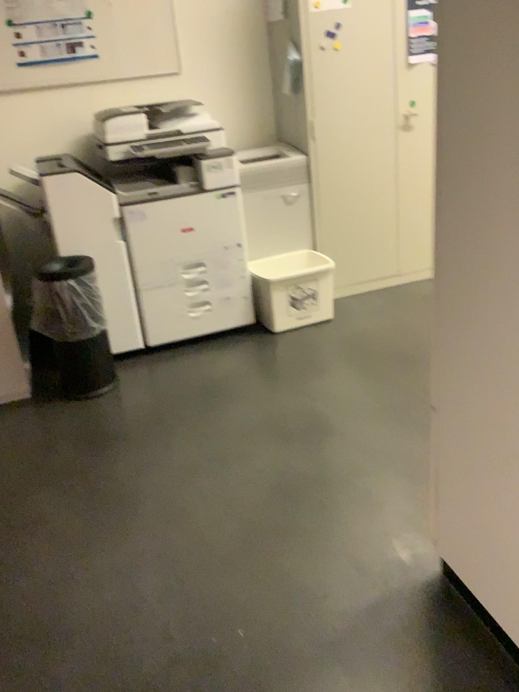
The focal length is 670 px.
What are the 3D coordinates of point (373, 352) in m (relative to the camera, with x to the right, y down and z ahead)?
(0.54, 0.03, 3.15)

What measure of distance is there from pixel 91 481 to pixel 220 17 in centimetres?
252

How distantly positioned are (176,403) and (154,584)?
3.56 ft

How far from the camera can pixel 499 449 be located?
4.66ft

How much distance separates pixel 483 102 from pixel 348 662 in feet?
4.26

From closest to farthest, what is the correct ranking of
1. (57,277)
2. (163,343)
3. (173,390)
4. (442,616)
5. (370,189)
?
(442,616) → (57,277) → (173,390) → (163,343) → (370,189)

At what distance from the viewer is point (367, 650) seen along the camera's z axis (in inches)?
65.4

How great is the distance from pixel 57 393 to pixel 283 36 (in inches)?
86.1

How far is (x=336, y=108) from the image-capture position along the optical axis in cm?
337

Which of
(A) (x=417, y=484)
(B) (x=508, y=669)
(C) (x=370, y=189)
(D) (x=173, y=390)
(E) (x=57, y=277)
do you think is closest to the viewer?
(B) (x=508, y=669)

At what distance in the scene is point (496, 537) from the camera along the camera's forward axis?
59.4 inches

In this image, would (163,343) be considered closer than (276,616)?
No

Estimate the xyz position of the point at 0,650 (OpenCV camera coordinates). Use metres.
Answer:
(-0.68, 0.80, 1.78)

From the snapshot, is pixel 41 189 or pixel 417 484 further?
pixel 41 189

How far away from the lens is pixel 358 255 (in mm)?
3725

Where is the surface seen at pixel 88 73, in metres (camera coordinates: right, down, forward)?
(-0.88, -1.40, 3.42)

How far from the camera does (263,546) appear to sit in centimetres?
204

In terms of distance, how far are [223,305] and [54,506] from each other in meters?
1.41

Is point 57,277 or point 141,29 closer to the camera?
point 57,277

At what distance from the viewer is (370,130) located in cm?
348

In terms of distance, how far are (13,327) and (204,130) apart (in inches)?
52.3

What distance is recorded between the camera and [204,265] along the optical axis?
10.8 ft

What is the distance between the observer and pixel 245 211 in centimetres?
332
